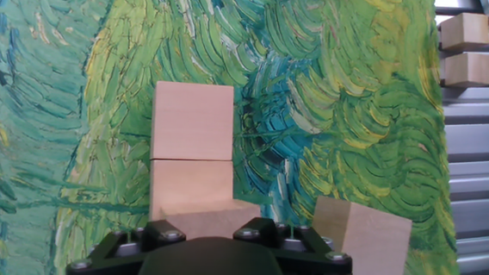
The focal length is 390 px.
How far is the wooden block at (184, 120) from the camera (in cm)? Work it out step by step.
True span ≈ 6.1 cm
Opposite edges: (152, 119), (232, 123)
Span in the image = √((232 - 152)² + (123 - 119)²) = 80 px
Depth = focal length · true span / span in the image = 390 · 6.1 / 80 = 29.7 cm
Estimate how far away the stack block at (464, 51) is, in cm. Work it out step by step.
True span ≈ 7.3 cm
Opposite edges: (464, 13), (464, 86)
Span in the image = 86 - 13 = 73 px
Depth = focal length · true span / span in the image = 390 · 7.3 / 73 = 39.0 cm
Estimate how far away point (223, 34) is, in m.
0.365
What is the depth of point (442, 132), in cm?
40.5
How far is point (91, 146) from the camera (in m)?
0.331
